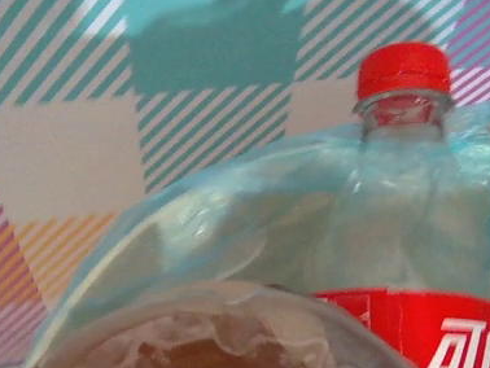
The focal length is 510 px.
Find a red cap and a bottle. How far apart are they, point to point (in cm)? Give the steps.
Red cap: at (398, 65), depth ≈ 16.1 cm
Bottle: at (438, 294), depth ≈ 13.1 cm
Difference across the image ≈ 7.0 cm
Depth difference = 16.1 - 13.1 = 3.0 cm
Distance = √(difference across the image² + depth difference²) = √(7.0² + 3.0²) = 7.6 cm
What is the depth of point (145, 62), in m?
0.255
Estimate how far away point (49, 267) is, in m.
0.364
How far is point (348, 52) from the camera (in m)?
0.274
